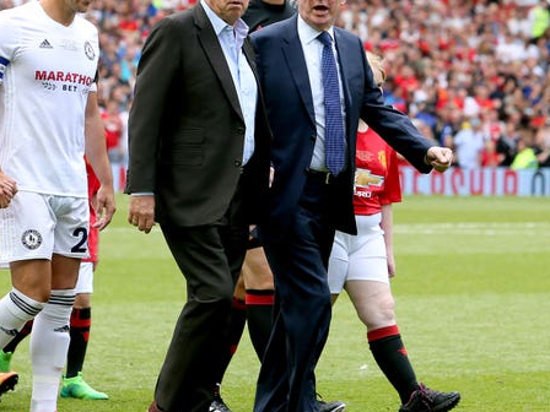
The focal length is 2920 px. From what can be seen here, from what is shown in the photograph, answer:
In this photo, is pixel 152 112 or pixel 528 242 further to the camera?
pixel 528 242

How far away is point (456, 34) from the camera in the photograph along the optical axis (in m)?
69.5

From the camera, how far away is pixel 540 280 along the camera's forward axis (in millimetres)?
29944

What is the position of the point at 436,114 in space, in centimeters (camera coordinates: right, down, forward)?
(346, -196, 6254)

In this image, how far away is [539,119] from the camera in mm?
63610

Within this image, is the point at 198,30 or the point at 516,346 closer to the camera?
the point at 198,30

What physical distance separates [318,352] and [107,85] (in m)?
44.3

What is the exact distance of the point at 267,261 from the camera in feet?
49.8

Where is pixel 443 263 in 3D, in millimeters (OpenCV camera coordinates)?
(1912, 646, 33072)

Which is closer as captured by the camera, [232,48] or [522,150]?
[232,48]

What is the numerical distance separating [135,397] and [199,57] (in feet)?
12.6

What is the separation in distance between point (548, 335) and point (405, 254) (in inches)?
503

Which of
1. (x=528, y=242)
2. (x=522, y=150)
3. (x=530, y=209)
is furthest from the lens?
(x=522, y=150)

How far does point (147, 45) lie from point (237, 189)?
29.8 inches

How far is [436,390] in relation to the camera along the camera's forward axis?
16.4m

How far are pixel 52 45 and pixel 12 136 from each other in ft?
1.48

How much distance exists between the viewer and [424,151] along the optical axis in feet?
44.6

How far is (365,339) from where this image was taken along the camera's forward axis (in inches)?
842

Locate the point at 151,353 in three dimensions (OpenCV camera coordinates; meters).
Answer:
(-0.83, 0.99, 19.56)

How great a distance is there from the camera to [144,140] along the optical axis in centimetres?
1253

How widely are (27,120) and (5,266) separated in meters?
0.67

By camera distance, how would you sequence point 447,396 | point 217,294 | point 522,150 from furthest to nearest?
point 522,150, point 447,396, point 217,294

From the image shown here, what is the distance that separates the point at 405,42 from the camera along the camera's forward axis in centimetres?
6664
